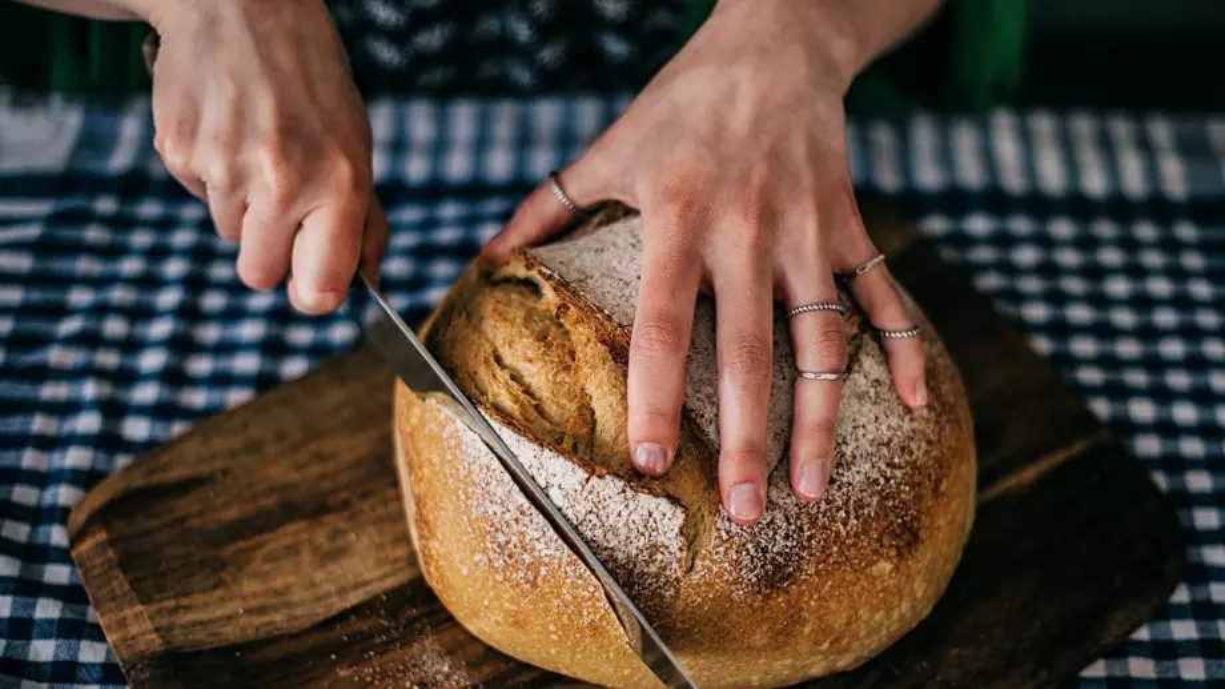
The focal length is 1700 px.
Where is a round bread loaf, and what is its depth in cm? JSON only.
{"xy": [673, 517], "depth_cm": 55.1}
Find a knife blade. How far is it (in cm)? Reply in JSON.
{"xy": [442, 383], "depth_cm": 57.9}
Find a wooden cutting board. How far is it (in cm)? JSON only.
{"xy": [364, 612], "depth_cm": 61.5}
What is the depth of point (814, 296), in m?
0.572
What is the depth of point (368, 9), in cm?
76.9
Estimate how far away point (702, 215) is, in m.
0.566
